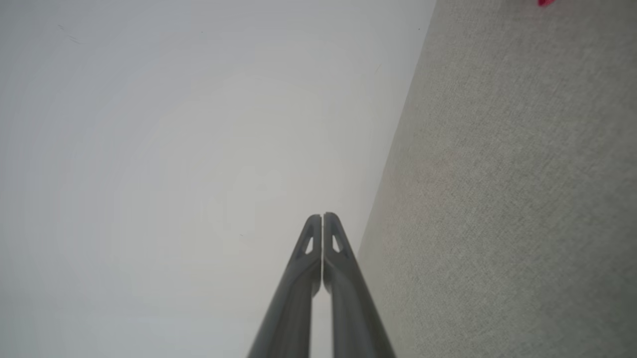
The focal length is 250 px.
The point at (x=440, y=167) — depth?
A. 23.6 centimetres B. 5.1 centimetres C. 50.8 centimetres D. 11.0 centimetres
A.
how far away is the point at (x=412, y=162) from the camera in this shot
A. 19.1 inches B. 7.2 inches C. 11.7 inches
C.
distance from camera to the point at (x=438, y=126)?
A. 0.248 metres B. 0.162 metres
A.
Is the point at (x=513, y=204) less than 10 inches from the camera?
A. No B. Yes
B.
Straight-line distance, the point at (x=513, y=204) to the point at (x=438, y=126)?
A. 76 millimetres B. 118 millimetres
B.
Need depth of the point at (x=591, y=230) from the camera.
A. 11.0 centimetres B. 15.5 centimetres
A.
